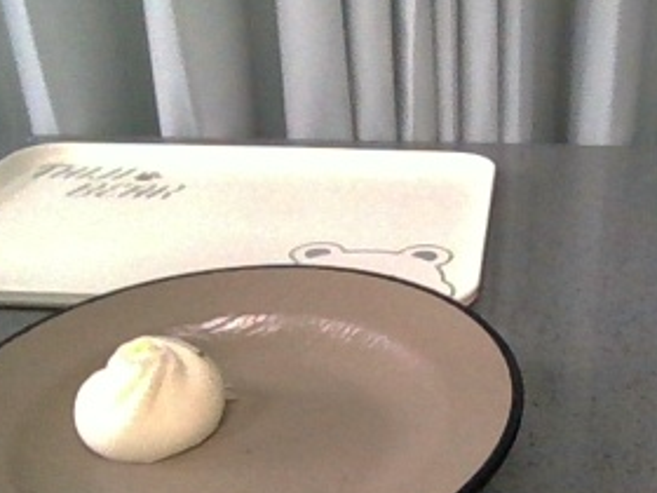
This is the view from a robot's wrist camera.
The spot at pixel column 393, row 116 from the plate seen at column 339, row 444, distance? No need to be exact. Reply in plain English.
Answer: Somewhere around 19 inches.
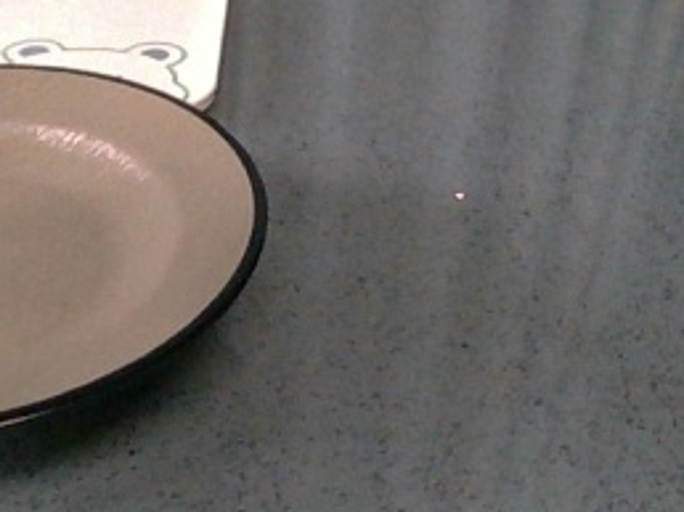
The spot at pixel column 497, row 59 from the spot at pixel column 404, row 481, distance? No need to be exact. Reply in plain English.
Answer: Somewhere around 13 inches.
